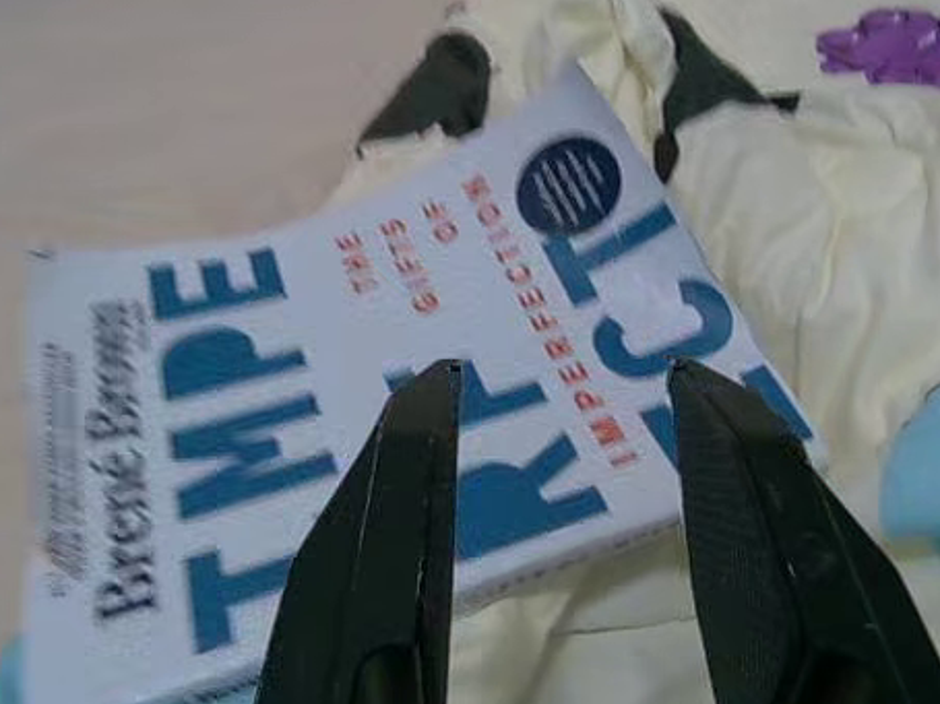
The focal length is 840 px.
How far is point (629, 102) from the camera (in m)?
0.285
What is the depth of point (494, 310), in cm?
25.1
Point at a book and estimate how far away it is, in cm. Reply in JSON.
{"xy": [213, 376], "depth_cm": 23.9}
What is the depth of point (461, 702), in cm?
18.4
